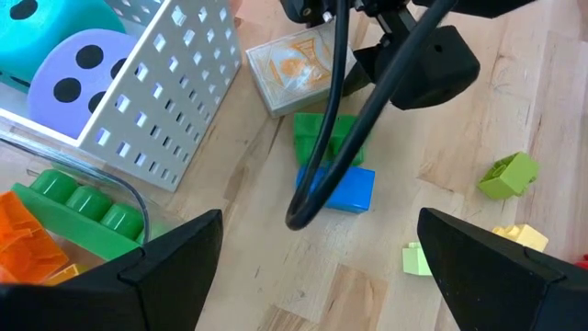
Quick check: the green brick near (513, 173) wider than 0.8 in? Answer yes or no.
yes
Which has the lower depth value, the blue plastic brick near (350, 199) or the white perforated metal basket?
The white perforated metal basket is in front.
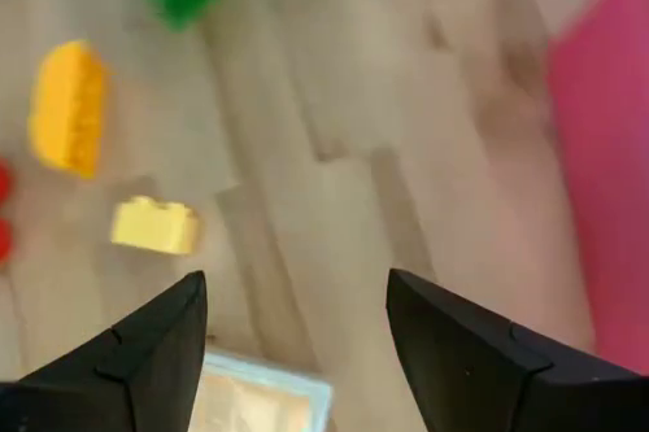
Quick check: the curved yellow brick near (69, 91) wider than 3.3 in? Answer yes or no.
no
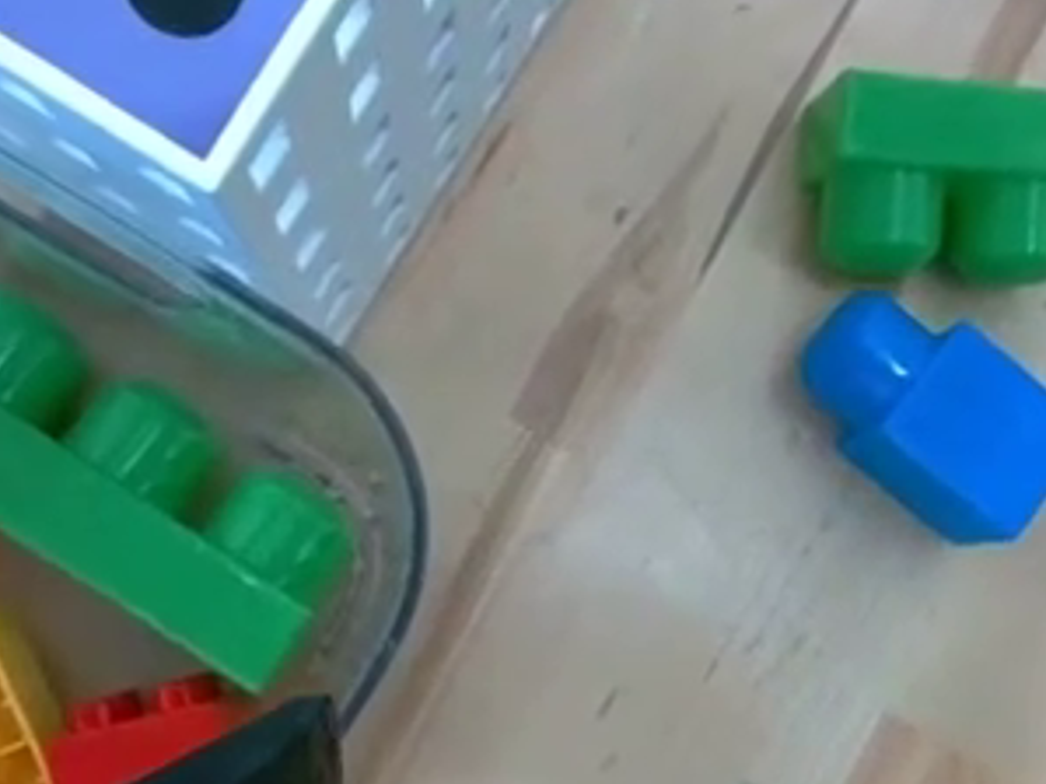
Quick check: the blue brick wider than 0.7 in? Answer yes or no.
yes
